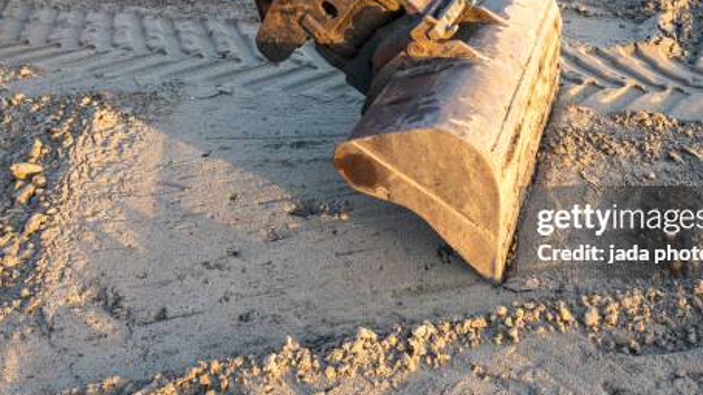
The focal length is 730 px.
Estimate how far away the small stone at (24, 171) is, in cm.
373.6
